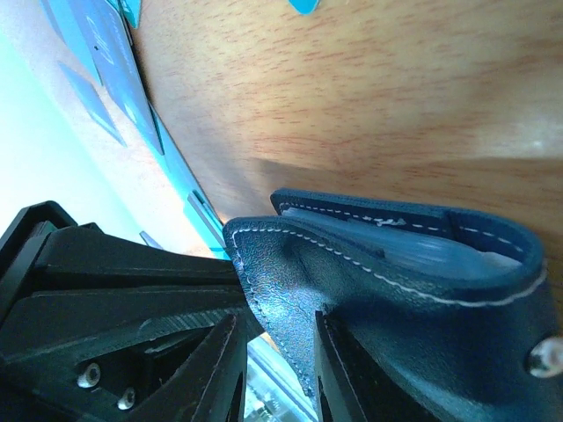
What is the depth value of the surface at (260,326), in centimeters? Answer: 12
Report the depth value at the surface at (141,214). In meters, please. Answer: 0.50
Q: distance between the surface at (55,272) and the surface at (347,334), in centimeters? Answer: 9
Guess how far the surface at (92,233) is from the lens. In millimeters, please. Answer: 122
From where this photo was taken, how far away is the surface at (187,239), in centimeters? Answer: 29
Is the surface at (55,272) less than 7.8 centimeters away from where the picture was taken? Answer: nope
